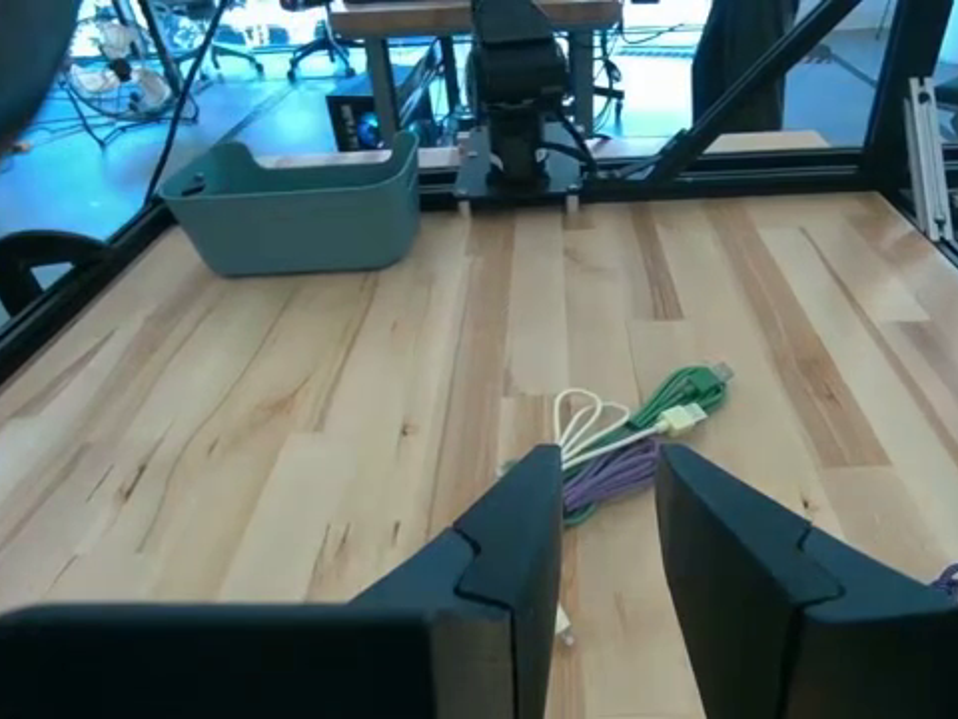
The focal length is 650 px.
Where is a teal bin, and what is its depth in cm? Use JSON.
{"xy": [324, 218], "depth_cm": 54.3}
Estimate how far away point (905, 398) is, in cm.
40.8
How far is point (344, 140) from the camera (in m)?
2.574
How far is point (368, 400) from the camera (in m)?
0.435
